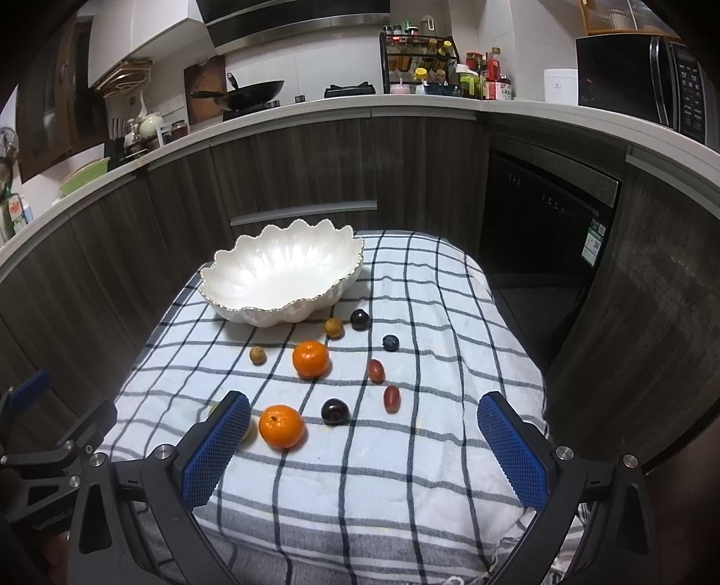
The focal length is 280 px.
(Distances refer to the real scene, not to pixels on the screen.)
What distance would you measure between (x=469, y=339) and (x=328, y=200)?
2.600ft

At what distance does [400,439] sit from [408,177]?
87.4cm

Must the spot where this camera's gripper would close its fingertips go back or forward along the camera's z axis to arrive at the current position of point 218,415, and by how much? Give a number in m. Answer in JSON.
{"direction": "back", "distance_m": 0.047}

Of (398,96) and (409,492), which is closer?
(409,492)

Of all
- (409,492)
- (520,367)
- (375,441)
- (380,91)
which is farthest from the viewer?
(380,91)

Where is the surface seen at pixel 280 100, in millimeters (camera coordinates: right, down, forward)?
(-431, -1091, 1095)

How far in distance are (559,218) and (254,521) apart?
72.2 cm

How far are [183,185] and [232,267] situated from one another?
0.742 metres

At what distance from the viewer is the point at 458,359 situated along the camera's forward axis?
0.309 metres

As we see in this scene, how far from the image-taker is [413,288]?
44.4cm

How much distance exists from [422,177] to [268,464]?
0.946 m

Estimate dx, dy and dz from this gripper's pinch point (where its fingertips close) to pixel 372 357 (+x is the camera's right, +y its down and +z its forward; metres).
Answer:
(0.011, 0.022, 0.214)

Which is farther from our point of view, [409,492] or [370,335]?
[370,335]

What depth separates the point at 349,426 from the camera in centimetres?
27.1

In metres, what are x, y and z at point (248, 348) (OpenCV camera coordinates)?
(-0.164, 0.056, 0.371)

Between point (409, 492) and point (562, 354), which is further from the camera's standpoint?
point (562, 354)

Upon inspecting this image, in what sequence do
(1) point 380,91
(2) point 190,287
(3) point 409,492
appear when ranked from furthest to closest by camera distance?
(1) point 380,91, (2) point 190,287, (3) point 409,492

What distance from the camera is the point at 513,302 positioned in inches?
30.44

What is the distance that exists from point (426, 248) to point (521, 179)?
0.385 meters

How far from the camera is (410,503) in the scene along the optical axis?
0.198 metres

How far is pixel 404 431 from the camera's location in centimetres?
26.0

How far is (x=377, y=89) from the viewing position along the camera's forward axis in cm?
107.9

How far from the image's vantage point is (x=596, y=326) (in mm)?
391

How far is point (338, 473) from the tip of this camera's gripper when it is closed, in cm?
15.7

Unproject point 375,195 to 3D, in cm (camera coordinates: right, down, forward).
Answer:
(4.4, -40.8, 93.5)

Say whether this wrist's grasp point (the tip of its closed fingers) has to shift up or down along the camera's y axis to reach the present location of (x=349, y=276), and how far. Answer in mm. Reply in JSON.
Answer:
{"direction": "up", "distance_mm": 84}

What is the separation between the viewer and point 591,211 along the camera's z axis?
358mm
